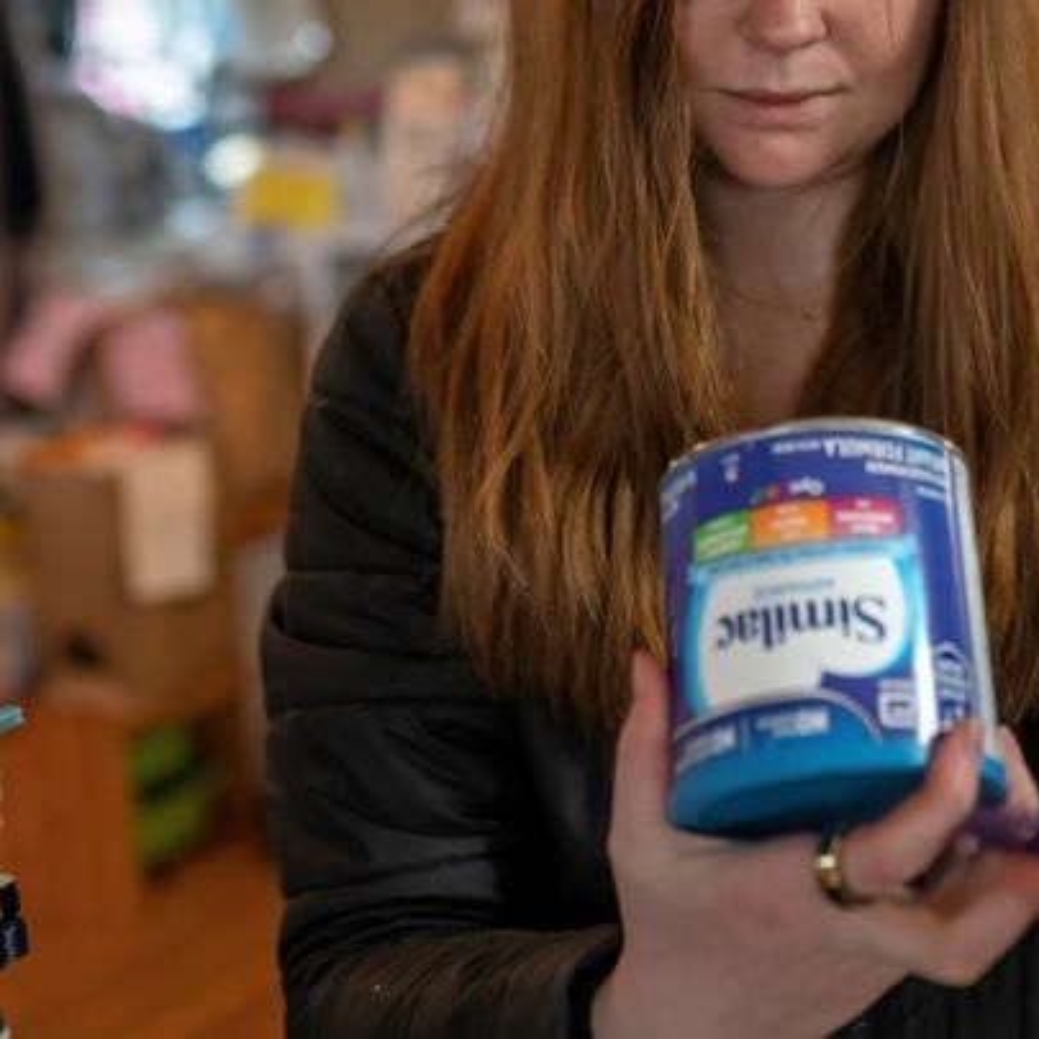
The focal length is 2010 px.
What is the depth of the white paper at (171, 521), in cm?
285.4
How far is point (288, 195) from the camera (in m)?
3.064
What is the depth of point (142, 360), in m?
2.943
